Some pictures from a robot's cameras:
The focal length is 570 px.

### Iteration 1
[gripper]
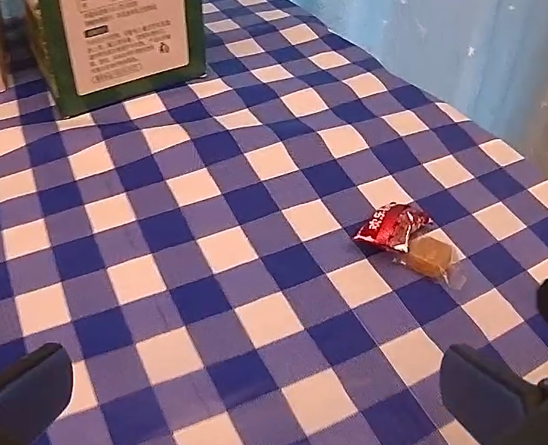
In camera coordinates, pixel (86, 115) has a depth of 42.1 centimetres.
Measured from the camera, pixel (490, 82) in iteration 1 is 93.4 centimetres away.

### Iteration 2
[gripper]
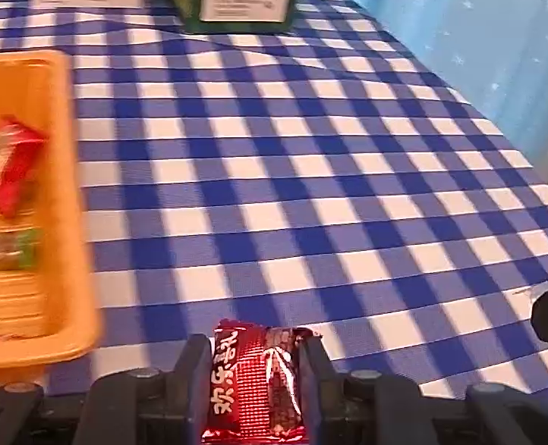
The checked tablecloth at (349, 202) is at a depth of 42.9 centimetres.
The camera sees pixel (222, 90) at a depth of 51.1 centimetres.
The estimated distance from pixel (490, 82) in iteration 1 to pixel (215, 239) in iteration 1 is 77.6 centimetres.
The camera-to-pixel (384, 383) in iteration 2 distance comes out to 9.9 centimetres.
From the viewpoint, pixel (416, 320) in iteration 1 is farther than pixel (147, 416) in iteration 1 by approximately 4.4 centimetres.
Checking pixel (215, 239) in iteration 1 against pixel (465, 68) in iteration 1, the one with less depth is pixel (215, 239) in iteration 1.
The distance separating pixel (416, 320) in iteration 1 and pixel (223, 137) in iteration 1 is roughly 18.7 centimetres.
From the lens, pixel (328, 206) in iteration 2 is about 42.3 centimetres away.
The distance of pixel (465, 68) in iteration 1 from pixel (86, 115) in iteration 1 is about 65.9 centimetres.
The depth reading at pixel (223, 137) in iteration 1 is 39.4 centimetres.
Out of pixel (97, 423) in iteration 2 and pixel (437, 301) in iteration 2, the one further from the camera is pixel (437, 301) in iteration 2.
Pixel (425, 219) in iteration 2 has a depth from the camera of 43.5 centimetres.
